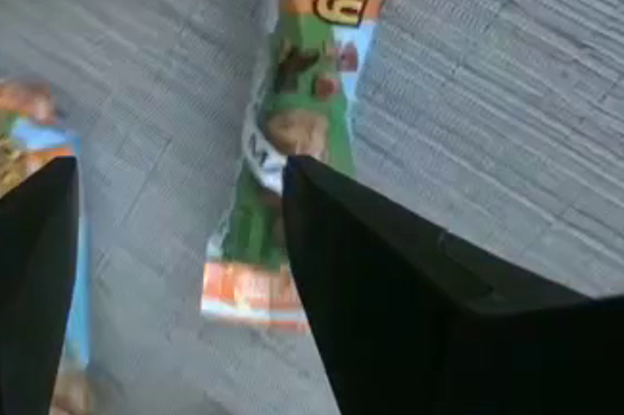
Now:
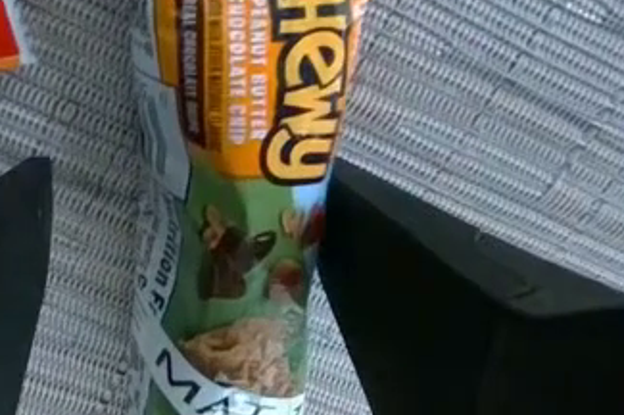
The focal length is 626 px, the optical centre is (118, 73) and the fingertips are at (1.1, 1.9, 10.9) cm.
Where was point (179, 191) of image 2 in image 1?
[271, 29]
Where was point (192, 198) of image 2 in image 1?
[277, 33]
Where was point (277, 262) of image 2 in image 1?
[320, 74]
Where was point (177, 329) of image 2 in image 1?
[261, 116]
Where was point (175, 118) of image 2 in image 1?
out of view
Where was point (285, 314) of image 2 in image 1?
[325, 112]
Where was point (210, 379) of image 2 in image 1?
[275, 149]
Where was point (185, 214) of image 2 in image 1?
[272, 43]
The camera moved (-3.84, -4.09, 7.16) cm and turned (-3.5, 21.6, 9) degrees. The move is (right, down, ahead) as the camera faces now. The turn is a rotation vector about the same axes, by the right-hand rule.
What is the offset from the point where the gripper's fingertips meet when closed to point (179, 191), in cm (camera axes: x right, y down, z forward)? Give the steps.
In image 1: (271, 29)
Lens distortion: small
Without the rotation = (271, 29) rotated by (3.5, -21.6, -9) degrees = (21, -13)
Parallax in y = -13 - 191 = -204 px
Pixels from centre = -13 - 73 = -86 px
Depth = (focal length · move down - pixels from centre · move ahead) / parallax = (626 · (-4.09) - (-86) · 7.16) / (-204) = (-2560.34 - (-615.76)) / (-204) = -1944.58 / (-204) = 9.5 cm
Right of the camera = (x - centre x) · depth / focal length = (179 - 118) · 9.5 / 626 = 0.9 cm
Down from the camera = (y - centre y) · depth / focal length = (191 - 73) · 9.5 / 626 = 1.8 cm
From the fingertips = (right, down, depth) - fingertips = (0.9, 1.8, 9.5) - (1.1, 1.9, 10.9) = (-0.2, -0.1, -1.4) cm
Between the fingers? yes
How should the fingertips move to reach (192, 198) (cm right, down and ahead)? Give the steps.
In image 1: (277, 33)
Lens distortion: small
Without the rotation = (277, 33) rotated by (3.5, -21.6, -9) degrees = (27, -10)
Parallax in y = -10 - 198 = -208 px
Pixels from centre = -10 - 73 = -83 px
Depth = (focal length · move down - pixels from centre · move ahead) / parallax = (626 · (-4.09) - (-83) · 7.16) / (-208) = (-2560.34 - (-594.28)) / (-208) = -1966.06 / (-208) = 9.5 cm
Right of the camera = (x - centre x) · depth / focal length = (192 - 118) · 9.5 / 626 = 1.1 cm
Down from the camera = (y - centre y) · depth / focal length = (198 - 73) · 9.5 / 626 = 1.9 cm
From the fingertips = (right, down, depth) - fingertips = (1.1, 1.9, 9.5) - (1.1, 1.9, 10.9) = (0.0, 0.0, -1.4) cm
Between the fingers? yes
